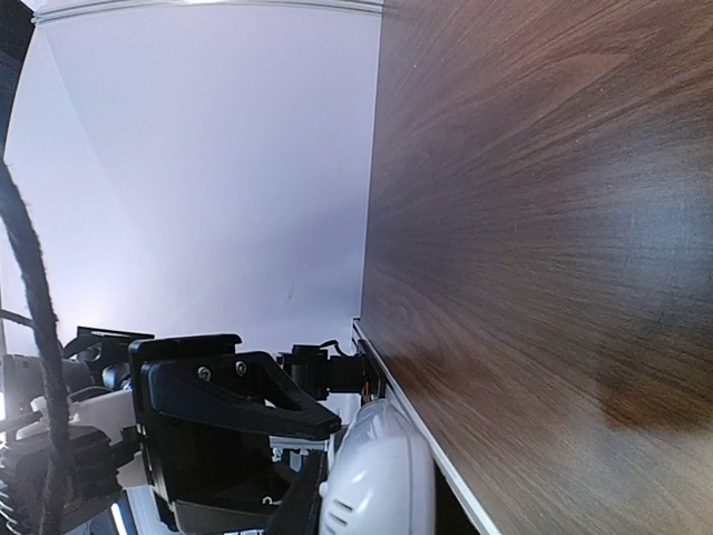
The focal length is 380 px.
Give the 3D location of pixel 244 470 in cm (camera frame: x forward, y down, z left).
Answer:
(16.8, 10.5, 6.0)

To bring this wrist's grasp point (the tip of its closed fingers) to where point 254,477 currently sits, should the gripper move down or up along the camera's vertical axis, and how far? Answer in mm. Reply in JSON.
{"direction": "down", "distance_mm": 53}

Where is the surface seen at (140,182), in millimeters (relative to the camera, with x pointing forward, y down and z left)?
(712, -181, 480)

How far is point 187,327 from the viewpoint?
76.2 centimetres

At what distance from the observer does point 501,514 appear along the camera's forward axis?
0.193 meters

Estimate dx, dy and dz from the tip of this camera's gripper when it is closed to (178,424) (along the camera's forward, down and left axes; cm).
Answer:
(5.4, 1.7, 8.4)

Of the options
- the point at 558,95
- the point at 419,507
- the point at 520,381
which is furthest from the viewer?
the point at 520,381

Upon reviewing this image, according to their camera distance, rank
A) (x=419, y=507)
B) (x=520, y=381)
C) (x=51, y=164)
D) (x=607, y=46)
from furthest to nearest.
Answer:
(x=51, y=164) → (x=520, y=381) → (x=607, y=46) → (x=419, y=507)

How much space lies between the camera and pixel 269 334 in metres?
0.791

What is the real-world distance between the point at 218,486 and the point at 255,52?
2.685 feet

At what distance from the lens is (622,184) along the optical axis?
132mm

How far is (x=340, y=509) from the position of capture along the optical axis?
0.160ft

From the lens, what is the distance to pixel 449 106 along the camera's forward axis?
13.10 inches

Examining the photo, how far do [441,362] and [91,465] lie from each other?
27.9 cm

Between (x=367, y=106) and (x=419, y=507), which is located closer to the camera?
(x=419, y=507)

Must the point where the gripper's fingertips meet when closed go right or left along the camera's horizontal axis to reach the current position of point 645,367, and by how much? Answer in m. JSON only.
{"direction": "right", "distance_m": 0.108}

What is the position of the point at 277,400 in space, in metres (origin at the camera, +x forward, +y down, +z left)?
(0.156, 0.059, 0.037)

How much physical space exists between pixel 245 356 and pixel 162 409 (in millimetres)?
50

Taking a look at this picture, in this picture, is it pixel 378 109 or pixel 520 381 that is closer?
pixel 520 381

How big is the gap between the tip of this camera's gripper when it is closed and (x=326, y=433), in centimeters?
3.3

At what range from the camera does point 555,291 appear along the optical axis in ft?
0.586

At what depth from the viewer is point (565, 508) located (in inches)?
5.54

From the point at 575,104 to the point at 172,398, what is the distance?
0.230m

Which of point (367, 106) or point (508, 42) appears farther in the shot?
point (367, 106)

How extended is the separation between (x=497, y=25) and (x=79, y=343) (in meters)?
0.412

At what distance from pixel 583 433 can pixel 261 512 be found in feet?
0.477

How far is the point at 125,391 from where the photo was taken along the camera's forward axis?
6.00 inches
